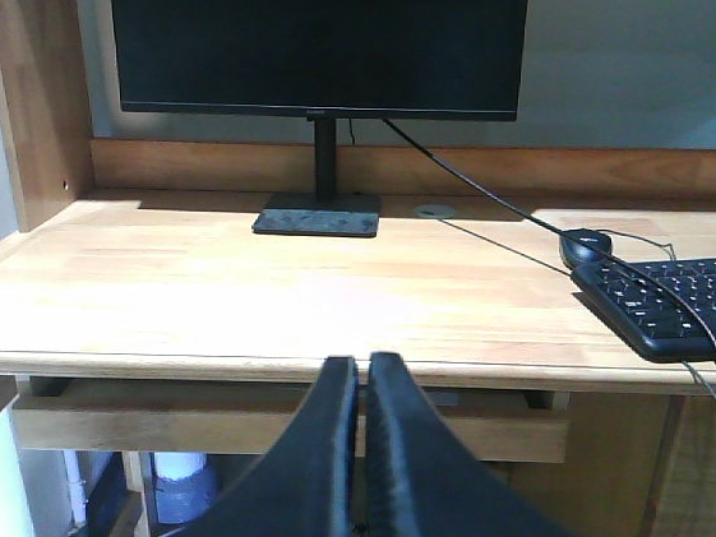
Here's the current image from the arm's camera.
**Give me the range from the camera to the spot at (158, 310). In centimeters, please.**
67.3cm

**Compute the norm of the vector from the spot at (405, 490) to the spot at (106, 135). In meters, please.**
1.149m

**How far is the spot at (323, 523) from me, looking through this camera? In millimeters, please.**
67mm

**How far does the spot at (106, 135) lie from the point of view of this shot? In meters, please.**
1.104m

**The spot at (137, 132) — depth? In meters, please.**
1.107m

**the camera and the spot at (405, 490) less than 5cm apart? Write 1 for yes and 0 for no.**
0

